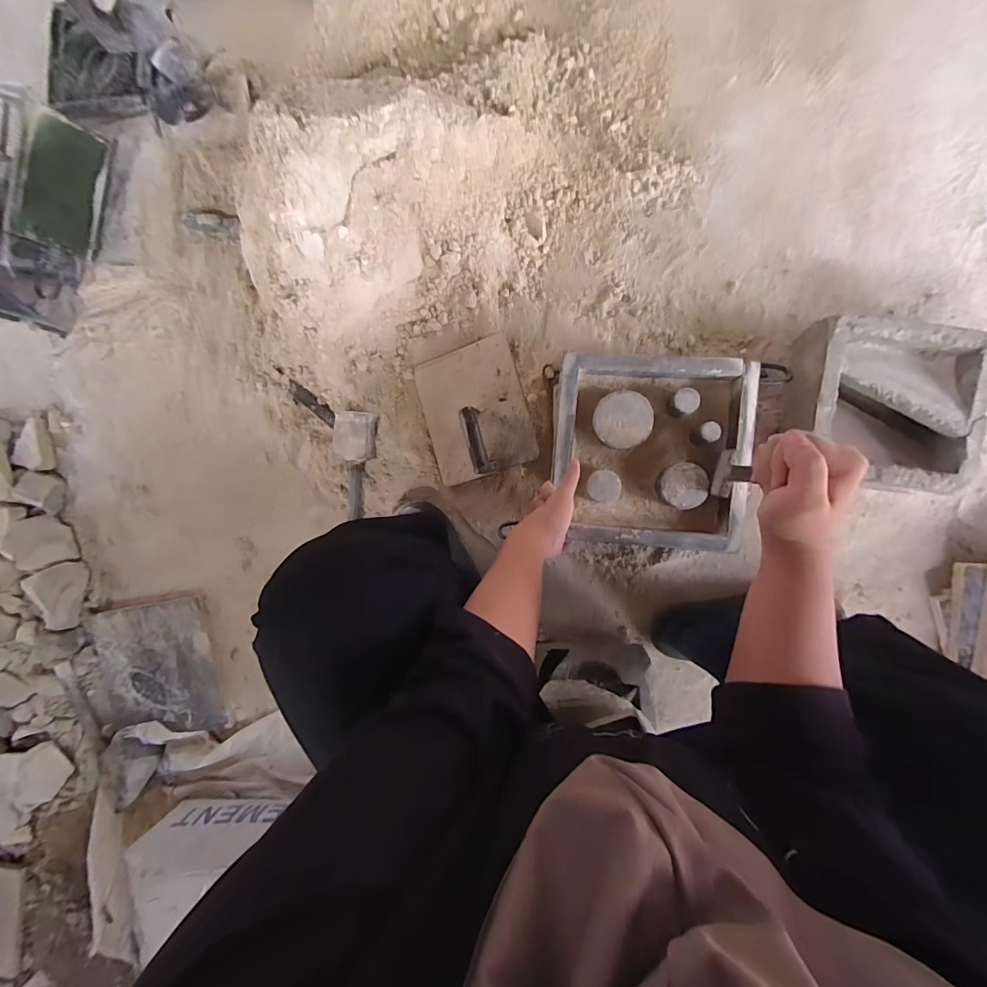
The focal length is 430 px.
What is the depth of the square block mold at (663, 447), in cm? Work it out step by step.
Opposite edges: (551, 452), (752, 452)
Physical size ≈ 26.3 cm
Size in the image = 752 - 551 = 201 px
Depth = focal length × physical size / size in the image = 430 × 26.3 / 201 = 56.3 cm
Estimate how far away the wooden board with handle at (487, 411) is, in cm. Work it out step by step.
Opposite edges: (461, 347), (499, 472)
Physical size ≈ 20.3 cm
Size in the image = √((499 - 461)² + (472 - 347)²) = 131 px
Depth = focal length × physical size / size in the image = 430 × 20.3 / 131 = 66.6 cm
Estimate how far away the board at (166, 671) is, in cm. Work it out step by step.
Opposite edges: (94, 661), (215, 661)
Physical size ≈ 22.7 cm
Size in the image = 215 - 94 = 121 px
Depth = focal length × physical size / size in the image = 430 × 22.7 / 121 = 80.7 cm
